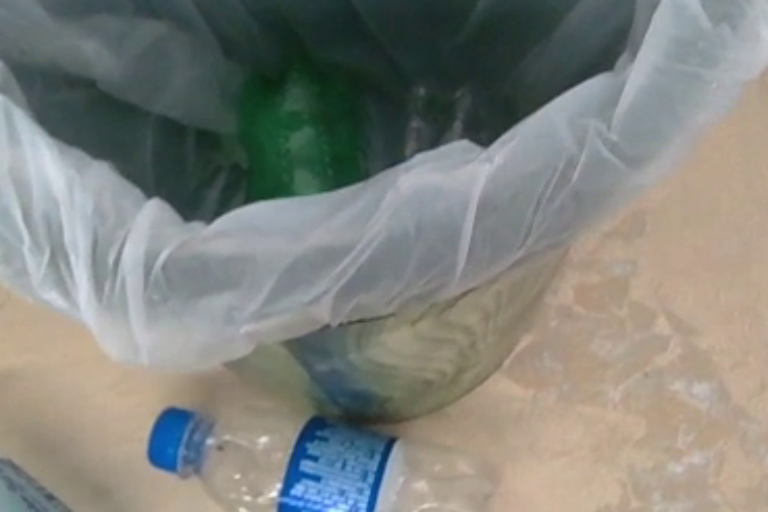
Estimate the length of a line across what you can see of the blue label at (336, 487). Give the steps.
True span: about 4.0 cm
Edges: (285, 475), (378, 498)
Span in pixels = sqrt((378 - 285)^2 + (498 - 475)^2) = 96 px
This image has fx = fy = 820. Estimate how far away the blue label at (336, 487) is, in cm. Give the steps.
Distance = focal length * true span / span in pixels = 820 * 4.0 / 96 = 34.2 cm
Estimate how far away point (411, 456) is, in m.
0.349
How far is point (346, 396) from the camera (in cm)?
32.3
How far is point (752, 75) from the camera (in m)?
0.167
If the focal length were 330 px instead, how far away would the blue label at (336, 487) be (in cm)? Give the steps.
Distance = focal length * true span / span in pixels = 330 * 4.0 / 96 = 13.8 cm
